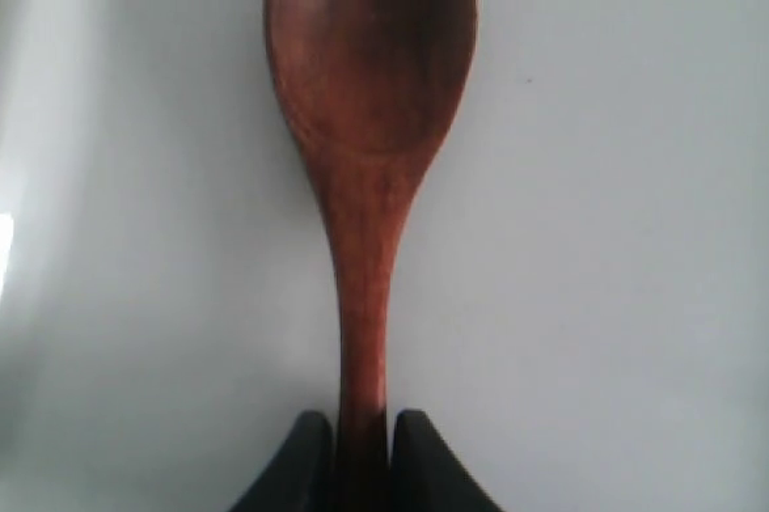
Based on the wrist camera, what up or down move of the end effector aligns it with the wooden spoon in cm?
up 6.8
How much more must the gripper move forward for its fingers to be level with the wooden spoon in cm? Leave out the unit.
1.6
